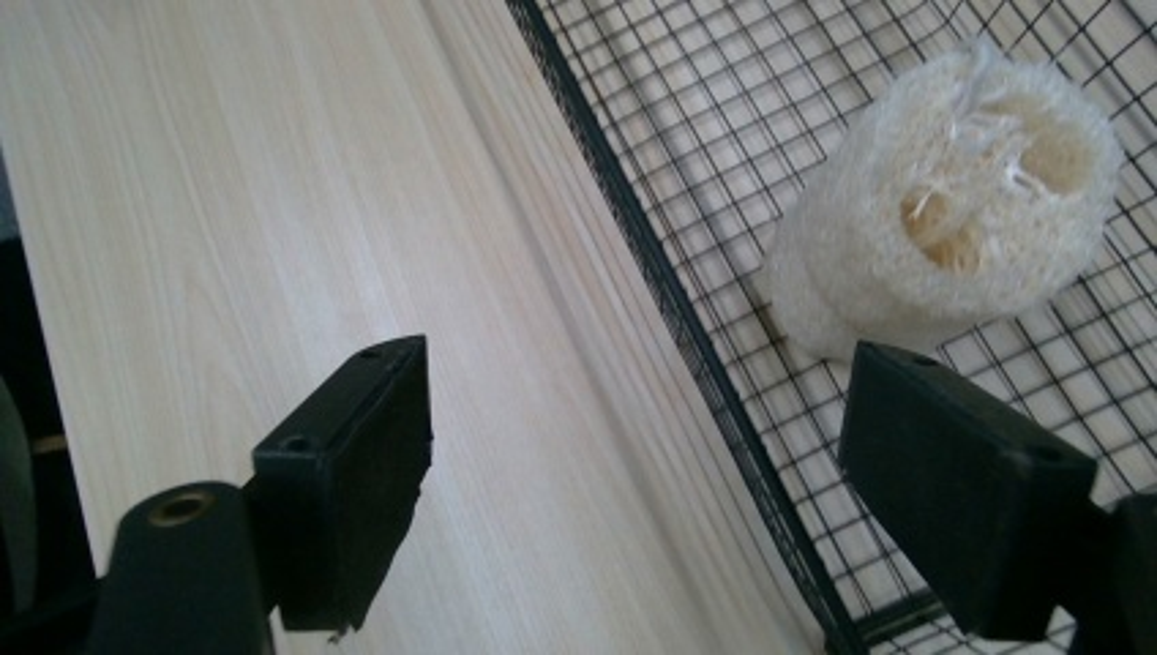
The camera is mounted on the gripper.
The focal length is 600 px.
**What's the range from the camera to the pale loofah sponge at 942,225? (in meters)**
0.134 m.

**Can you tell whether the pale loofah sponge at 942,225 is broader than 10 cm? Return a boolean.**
False

